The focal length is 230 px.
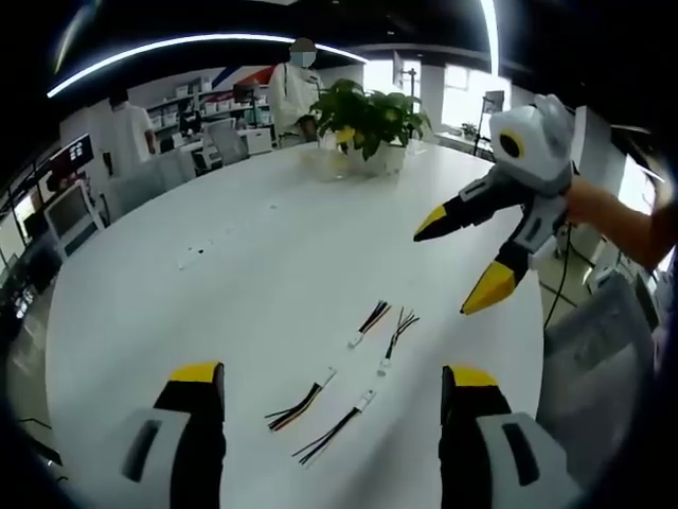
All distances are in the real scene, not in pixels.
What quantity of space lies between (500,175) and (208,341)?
1.246 feet

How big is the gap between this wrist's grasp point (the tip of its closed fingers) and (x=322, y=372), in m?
0.110

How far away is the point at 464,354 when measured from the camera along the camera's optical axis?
22.1 centimetres

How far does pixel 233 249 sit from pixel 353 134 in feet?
1.455

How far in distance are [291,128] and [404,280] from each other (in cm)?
135.0

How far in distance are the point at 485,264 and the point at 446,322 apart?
0.181 metres

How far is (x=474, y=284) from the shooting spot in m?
0.312

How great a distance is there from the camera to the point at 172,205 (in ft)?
1.887

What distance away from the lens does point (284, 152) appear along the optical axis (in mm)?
1053

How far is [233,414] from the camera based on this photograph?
0.553 feet

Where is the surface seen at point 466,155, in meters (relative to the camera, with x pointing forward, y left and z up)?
(1.344, -0.990, 0.829)

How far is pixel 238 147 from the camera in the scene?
1998 mm

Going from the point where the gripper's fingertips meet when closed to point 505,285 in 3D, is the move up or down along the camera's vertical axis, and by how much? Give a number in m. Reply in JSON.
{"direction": "up", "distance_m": 0.034}

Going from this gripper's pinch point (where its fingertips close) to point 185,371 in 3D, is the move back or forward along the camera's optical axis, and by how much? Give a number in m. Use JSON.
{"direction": "back", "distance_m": 0.047}

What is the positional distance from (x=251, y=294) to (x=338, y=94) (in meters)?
0.622

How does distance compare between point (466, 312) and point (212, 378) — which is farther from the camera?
point (466, 312)

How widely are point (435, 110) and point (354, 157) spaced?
5.277m

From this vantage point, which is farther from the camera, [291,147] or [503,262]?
[291,147]

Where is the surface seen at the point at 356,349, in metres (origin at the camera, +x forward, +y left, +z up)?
(0.236, -0.022, -0.096)

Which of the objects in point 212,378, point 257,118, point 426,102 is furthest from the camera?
point 426,102

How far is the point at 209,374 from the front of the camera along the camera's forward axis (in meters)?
0.081

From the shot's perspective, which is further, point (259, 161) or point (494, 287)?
point (259, 161)

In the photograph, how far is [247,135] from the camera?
8.304ft

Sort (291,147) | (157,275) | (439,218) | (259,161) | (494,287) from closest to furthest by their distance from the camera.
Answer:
(494,287), (439,218), (157,275), (259,161), (291,147)

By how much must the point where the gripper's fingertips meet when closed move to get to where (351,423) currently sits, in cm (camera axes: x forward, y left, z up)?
(4.7, -1.6, -10.0)

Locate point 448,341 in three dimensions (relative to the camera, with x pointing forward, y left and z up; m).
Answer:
(0.238, -0.137, -0.096)

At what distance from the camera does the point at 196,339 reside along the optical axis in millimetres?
231
